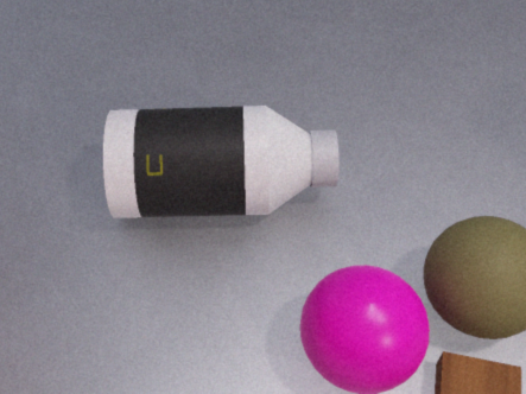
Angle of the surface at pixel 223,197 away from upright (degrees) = 13
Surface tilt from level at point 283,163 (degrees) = 51
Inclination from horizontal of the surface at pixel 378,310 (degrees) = 9
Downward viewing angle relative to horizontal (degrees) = 56
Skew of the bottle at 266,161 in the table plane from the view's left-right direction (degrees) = 2
